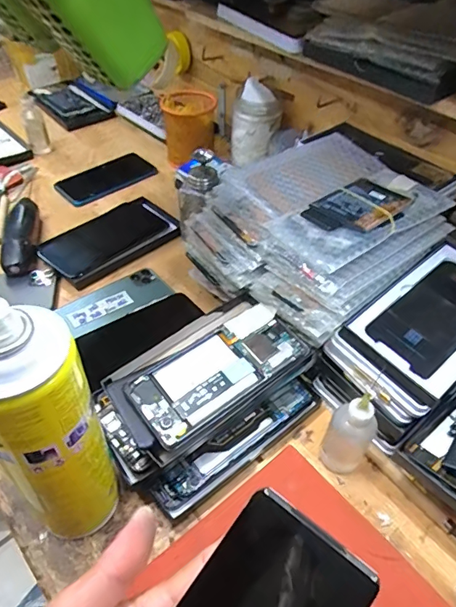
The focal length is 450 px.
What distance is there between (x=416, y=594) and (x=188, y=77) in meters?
0.786

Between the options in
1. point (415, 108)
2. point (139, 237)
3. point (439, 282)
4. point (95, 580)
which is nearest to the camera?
point (95, 580)

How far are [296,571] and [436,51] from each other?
0.447 m

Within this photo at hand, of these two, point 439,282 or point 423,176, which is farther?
point 423,176

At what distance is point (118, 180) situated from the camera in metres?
0.701

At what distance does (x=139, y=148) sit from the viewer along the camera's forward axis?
0.765 metres

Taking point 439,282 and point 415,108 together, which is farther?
point 415,108

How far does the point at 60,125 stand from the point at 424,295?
661 mm

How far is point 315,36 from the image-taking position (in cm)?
48.9

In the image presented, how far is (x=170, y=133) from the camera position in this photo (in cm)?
68.1

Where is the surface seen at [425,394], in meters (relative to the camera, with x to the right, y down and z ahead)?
(0.161, 0.074, 0.362)

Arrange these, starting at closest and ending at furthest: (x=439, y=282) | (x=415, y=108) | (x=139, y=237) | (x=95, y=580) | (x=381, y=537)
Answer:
(x=95, y=580) → (x=381, y=537) → (x=439, y=282) → (x=415, y=108) → (x=139, y=237)

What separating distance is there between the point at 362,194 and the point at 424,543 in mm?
308

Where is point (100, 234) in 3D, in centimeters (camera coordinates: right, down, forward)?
(-16.9, -9.1, 58.8)

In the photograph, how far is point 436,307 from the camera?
1.355ft

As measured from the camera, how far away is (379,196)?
0.427 m

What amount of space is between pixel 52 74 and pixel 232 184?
663 millimetres

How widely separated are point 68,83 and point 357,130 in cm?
64.8

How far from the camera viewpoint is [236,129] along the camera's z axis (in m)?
0.655

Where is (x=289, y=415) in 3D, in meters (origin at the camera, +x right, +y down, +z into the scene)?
(0.058, 0.104, 0.415)

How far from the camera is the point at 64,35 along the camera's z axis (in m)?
0.309

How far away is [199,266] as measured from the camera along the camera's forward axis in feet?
1.670
